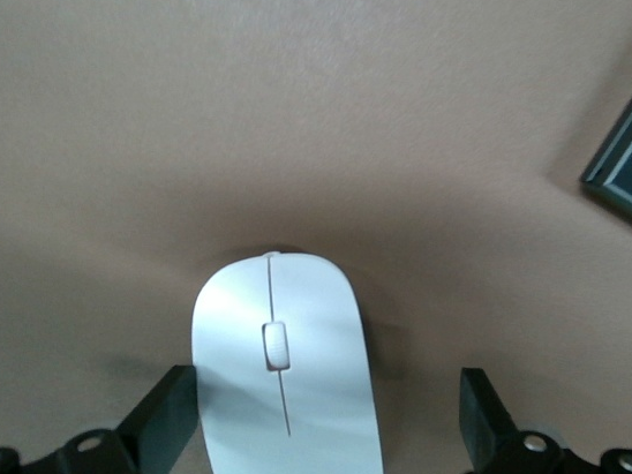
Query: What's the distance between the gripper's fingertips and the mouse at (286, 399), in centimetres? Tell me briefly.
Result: I estimate 2.1 cm.
